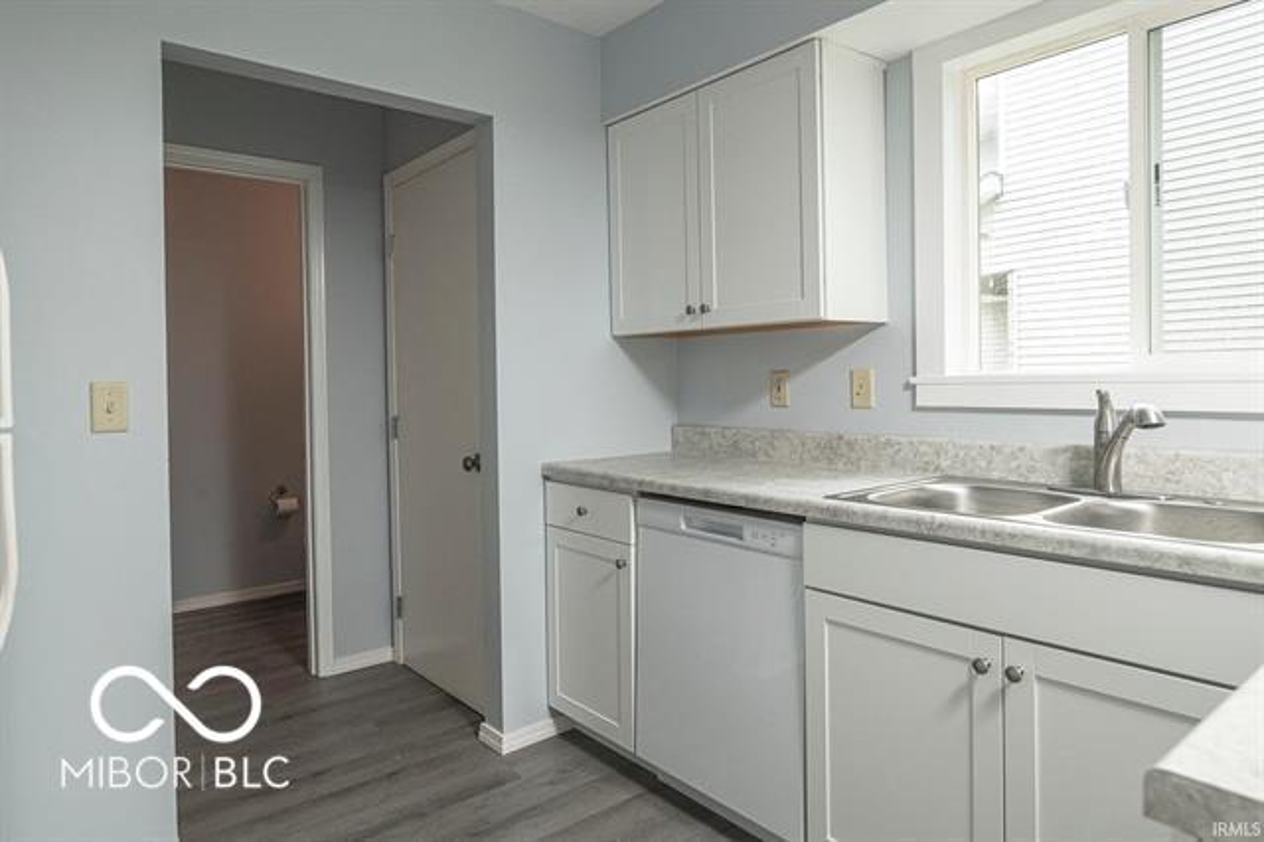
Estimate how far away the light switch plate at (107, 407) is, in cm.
187.9
